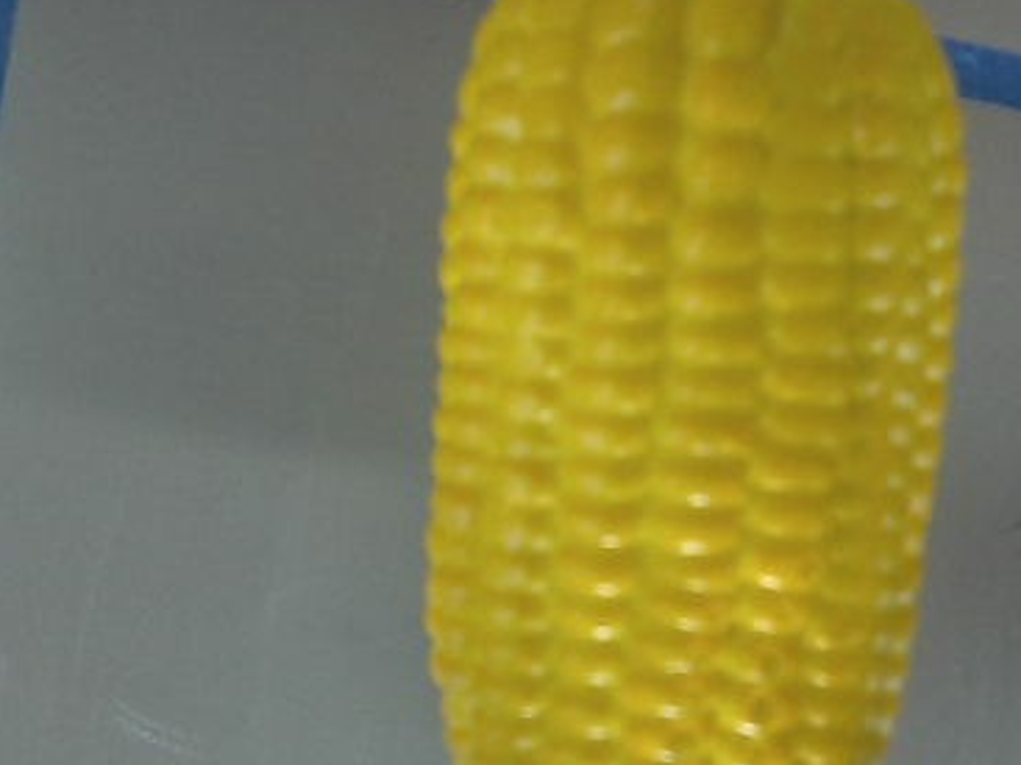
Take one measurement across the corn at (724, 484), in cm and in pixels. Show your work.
True size ≈ 4.7 cm
Edge pixels: (435, 469), (932, 496)
Apparent size = sqrt((932 - 435)^2 + (496 - 469)^2) = 498 px
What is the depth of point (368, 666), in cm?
25.3
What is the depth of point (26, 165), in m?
0.244
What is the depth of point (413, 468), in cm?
24.8
